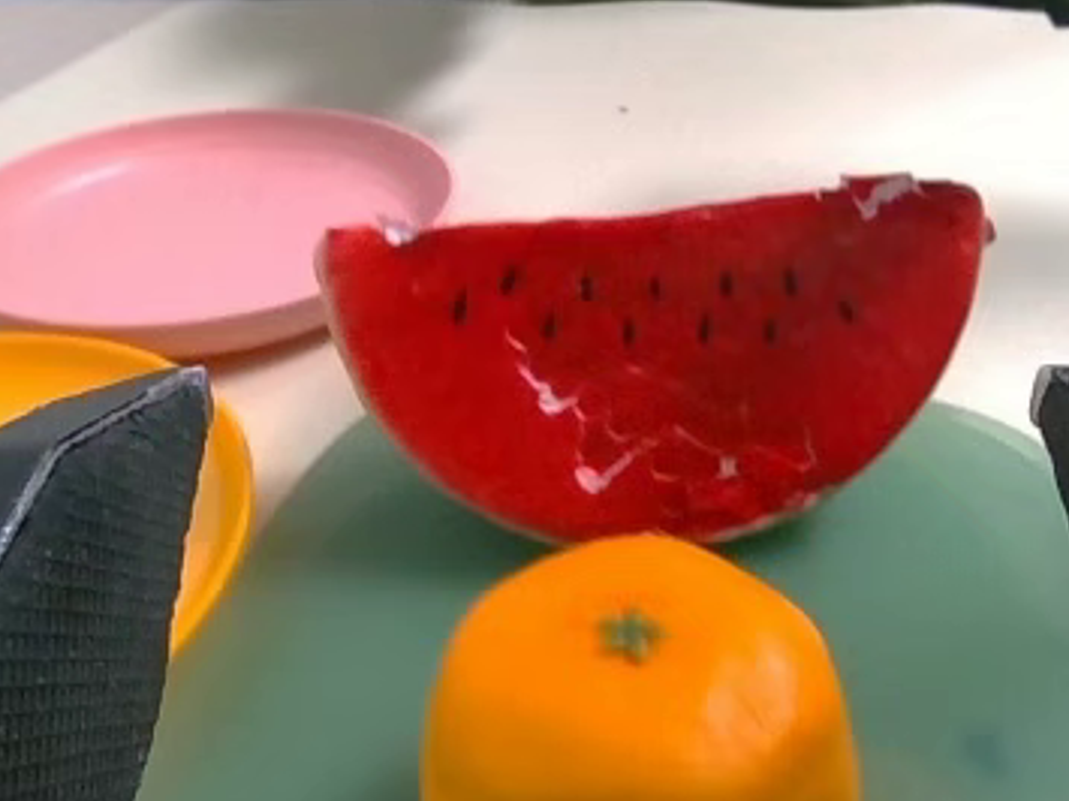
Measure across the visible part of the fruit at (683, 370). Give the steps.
Real span ≈ 13.5 cm
Edges: (366, 401), (954, 344)
Apparent span = sqrt((954 - 366)^2 + (401 - 344)^2) = 591 px
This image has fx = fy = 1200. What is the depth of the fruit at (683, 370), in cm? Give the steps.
Depth = focal length * real span / apparent span = 1200 * 13.5 / 591 = 27.4 cm
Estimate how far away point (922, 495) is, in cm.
30.1
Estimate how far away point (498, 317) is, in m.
0.275
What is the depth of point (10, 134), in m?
0.592
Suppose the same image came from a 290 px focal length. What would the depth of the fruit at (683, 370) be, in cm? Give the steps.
Depth = focal length * real span / apparent span = 290 * 13.5 / 591 = 6.6 cm
